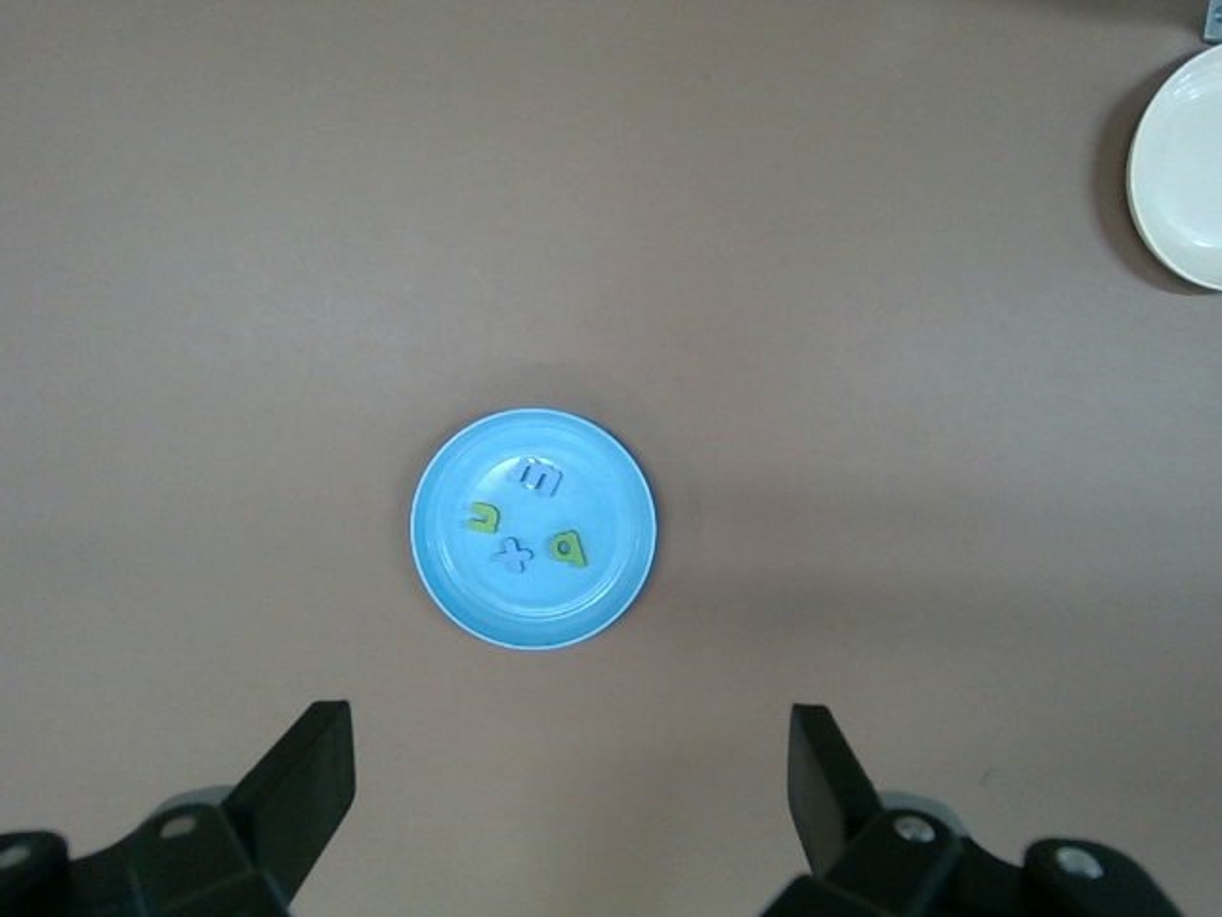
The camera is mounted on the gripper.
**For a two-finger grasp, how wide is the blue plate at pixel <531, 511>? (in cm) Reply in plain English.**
The blue plate at pixel <531, 511> is approximately 19.9 cm in width.

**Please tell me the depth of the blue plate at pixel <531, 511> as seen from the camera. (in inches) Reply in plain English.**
The estimated depth of the blue plate at pixel <531, 511> from the camera is 24.4 in.

